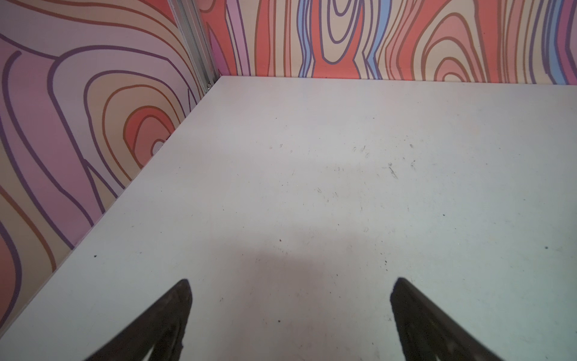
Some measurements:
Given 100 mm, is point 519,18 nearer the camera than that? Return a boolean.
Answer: false
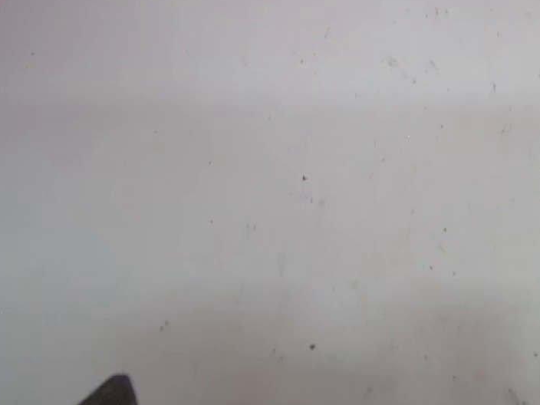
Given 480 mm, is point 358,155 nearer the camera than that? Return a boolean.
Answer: true
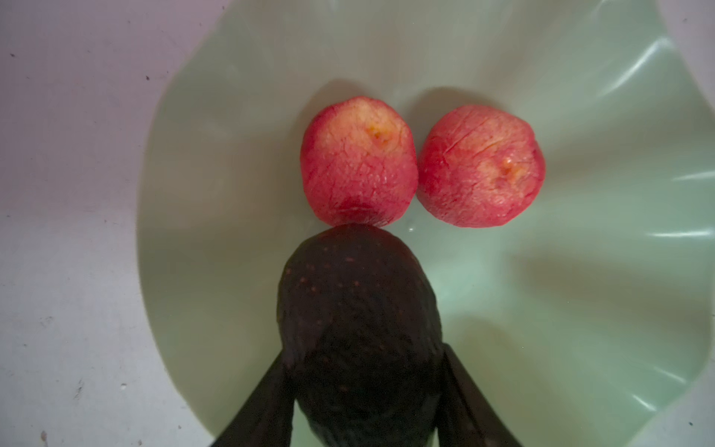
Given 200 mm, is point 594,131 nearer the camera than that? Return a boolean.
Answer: true
